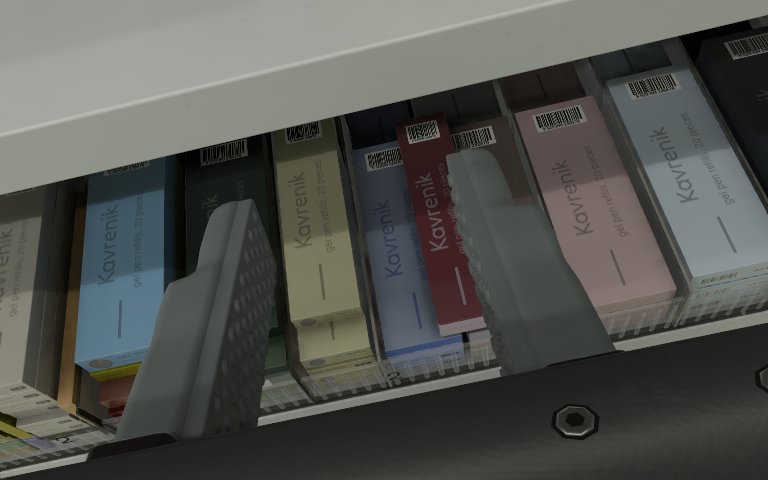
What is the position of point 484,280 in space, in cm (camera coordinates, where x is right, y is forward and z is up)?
(1.7, 12.0, -0.7)

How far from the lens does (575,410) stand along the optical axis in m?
0.071

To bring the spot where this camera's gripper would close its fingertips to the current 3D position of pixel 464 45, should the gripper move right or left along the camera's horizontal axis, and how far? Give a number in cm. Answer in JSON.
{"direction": "right", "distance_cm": 2.9}

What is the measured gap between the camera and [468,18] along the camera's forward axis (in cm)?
19.1

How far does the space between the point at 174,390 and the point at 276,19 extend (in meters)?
0.130

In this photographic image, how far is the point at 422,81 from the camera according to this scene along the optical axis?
206mm

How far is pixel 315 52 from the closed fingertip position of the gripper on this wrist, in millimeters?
56

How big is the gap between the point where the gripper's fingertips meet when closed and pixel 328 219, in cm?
26.5

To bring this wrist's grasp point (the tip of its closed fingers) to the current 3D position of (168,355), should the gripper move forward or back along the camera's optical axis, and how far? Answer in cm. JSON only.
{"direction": "back", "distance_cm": 4.9}

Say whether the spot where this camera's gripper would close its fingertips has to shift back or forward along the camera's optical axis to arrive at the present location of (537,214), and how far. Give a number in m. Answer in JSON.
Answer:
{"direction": "back", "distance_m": 0.037}

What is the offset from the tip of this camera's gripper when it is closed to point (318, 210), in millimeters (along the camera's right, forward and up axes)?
(-35, 268, 12)

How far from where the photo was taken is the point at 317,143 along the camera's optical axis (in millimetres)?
460

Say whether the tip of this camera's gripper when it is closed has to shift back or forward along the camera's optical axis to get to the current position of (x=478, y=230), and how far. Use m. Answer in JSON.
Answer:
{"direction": "back", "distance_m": 0.036}

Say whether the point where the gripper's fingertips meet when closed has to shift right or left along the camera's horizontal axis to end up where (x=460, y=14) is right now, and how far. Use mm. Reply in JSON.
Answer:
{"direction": "right", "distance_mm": 27}

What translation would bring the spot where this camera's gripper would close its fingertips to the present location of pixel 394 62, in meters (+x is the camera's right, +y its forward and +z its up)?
(0.009, 0.034, 0.044)

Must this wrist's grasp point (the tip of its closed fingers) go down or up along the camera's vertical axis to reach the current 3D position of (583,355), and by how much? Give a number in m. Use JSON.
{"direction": "down", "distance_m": 0.022}

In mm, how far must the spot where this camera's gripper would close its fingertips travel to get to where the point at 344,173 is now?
308

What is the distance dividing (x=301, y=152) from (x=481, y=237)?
0.345 metres

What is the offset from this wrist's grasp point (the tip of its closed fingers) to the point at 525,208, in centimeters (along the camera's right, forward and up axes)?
(3.3, -3.5, -0.1)

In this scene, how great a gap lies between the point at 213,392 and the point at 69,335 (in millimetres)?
348
